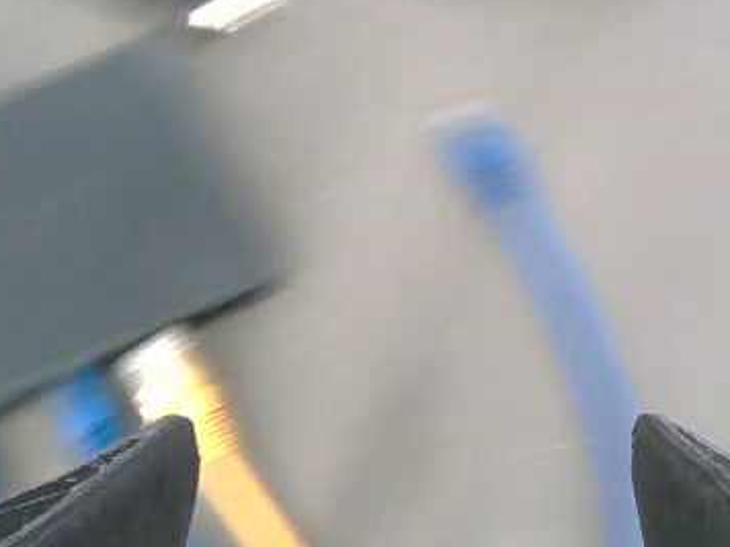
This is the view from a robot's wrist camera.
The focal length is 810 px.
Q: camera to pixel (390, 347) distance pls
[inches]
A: 11.4 inches.
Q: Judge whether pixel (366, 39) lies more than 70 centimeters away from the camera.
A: No.
